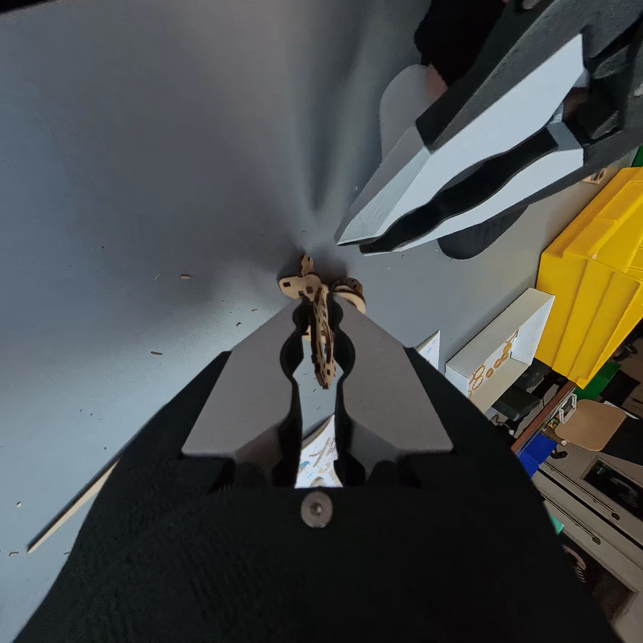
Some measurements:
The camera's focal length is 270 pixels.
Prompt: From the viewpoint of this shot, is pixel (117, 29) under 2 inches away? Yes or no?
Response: No.

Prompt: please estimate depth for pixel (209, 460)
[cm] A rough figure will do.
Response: Approx. 6 centimetres.

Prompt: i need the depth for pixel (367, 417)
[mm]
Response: Approx. 72 millimetres.

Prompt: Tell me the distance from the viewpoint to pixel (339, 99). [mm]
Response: Approx. 134 millimetres.

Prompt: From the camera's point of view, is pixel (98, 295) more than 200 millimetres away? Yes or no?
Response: No.

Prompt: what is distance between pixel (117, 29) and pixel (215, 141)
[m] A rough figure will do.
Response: Approx. 0.04 metres.

